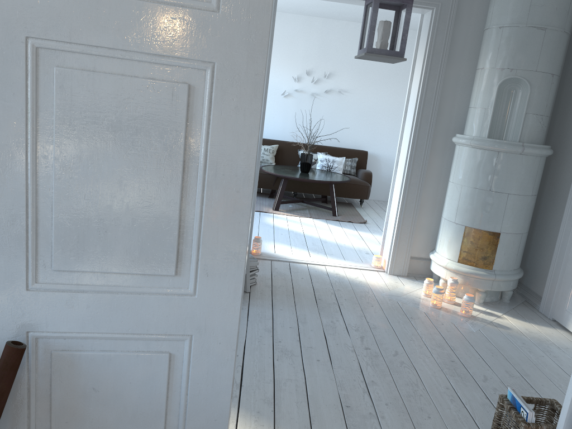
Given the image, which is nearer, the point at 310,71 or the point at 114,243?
the point at 114,243

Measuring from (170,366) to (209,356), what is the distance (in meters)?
0.11

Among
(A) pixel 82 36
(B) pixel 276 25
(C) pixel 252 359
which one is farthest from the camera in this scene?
(B) pixel 276 25

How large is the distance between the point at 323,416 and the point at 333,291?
1701mm

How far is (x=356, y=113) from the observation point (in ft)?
26.9

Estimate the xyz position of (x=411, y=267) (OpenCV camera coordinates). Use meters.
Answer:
(1.17, 0.41, 4.64)

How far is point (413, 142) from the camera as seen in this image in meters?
4.33

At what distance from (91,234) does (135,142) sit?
0.84 ft

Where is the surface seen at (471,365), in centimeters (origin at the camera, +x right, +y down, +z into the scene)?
(114, 87, 304)

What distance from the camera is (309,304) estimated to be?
3.67 metres

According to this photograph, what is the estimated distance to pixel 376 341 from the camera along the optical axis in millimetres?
3213

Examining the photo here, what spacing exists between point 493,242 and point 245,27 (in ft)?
11.0

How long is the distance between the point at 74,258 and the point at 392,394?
6.33ft

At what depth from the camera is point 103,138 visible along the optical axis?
3.89ft

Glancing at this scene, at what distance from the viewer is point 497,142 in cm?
379

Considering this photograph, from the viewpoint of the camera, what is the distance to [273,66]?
798cm

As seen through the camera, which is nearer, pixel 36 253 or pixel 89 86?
pixel 89 86

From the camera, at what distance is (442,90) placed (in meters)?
4.28

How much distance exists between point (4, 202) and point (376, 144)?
24.9ft

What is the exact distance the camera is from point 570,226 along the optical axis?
12.6ft

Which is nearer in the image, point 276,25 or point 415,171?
point 415,171

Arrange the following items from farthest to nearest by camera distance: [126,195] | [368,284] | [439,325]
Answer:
[368,284]
[439,325]
[126,195]

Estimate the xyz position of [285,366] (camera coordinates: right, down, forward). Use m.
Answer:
(0.00, 0.80, 2.77)
